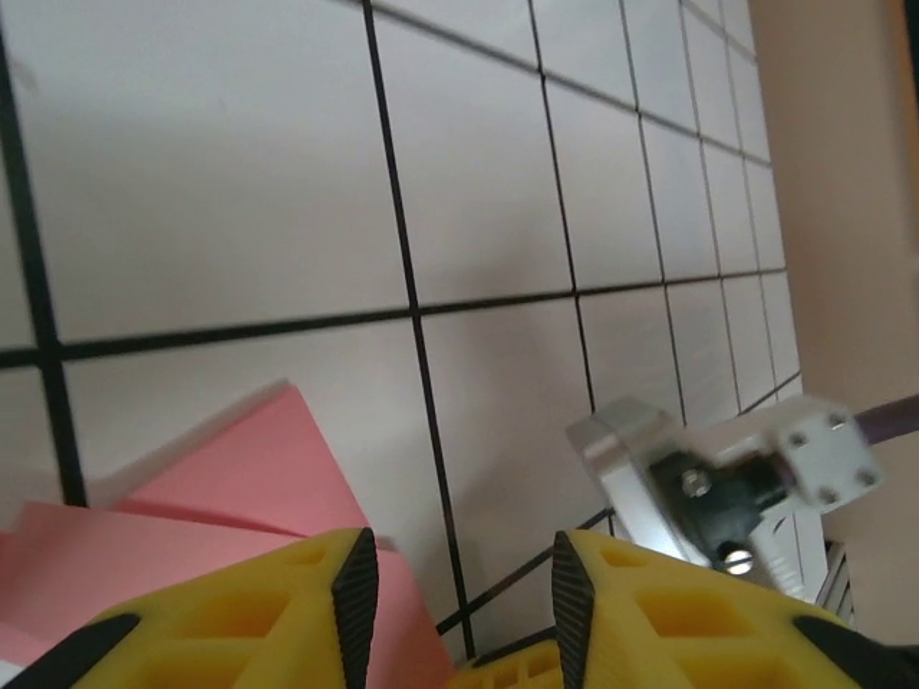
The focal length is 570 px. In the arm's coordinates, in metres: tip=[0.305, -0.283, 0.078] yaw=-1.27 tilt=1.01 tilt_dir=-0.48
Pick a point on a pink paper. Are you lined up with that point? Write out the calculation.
Pink paper: at (266, 474)
Spot straight below the gripper: (258, 521)
Offset right in the picture ≈ 0.002 m
Offset up in the picture ≈ 0.012 m
Picture right, in the arm's axes = (cos(yaw), sin(yaw)) = (cos(-1.27), sin(-1.27)) = (0.296, -0.955)
Picture up, in the arm's axes = (-sin(yaw), cos(yaw)) = (0.955, 0.296)
Move = offset right × picture right + offset up × picture up = 0.002 × (0.296, -0.955) + 0.012 × (0.955, 0.296) = (0.012, 0.002) m
Goal = tip + move = (0.305, -0.283) + (0.012, 0.002) = (0.317, -0.281) m
Length of the move = √(0.012² + 0.002²) = 0.012 m
Lined up (within 0.02 m)? 0.012 < 0.02, so yes
